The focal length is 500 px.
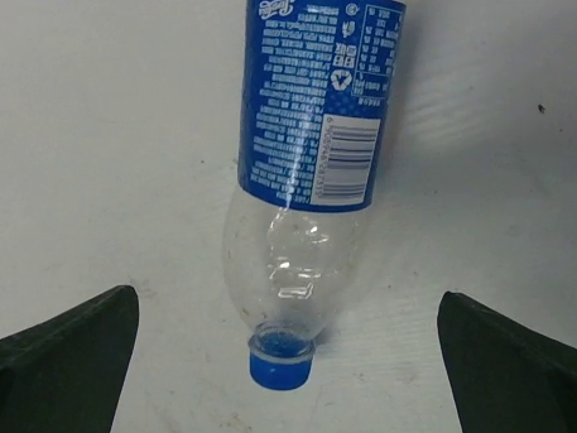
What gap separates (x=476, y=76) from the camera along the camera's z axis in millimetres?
203

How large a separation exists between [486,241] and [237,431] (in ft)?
0.58

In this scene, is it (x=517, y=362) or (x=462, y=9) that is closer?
(x=517, y=362)

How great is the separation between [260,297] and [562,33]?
17.8cm

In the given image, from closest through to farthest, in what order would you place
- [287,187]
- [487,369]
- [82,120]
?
[487,369] < [287,187] < [82,120]

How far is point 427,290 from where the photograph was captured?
0.23 metres

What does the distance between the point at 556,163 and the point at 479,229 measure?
0.132ft

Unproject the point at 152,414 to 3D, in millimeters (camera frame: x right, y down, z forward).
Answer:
(-85, 124, 306)

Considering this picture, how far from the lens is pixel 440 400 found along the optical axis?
23.7 centimetres

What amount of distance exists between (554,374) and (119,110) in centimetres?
24.5

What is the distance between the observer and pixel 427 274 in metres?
0.23

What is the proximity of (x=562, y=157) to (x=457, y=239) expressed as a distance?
5.3 cm

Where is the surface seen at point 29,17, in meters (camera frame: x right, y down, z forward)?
(-0.141, -0.109, 0.276)

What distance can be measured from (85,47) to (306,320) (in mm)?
185

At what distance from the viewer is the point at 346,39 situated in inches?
6.60

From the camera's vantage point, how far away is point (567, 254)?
0.667 ft

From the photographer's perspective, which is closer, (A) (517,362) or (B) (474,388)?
(A) (517,362)

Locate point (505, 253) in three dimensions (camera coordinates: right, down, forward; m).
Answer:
(0.094, 0.016, 0.212)

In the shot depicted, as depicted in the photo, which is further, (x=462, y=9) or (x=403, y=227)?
(x=403, y=227)

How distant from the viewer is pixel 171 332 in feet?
0.94

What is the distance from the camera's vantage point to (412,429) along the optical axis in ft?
0.80

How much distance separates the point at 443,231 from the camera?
0.22m

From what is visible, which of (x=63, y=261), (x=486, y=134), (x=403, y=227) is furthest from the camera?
(x=63, y=261)
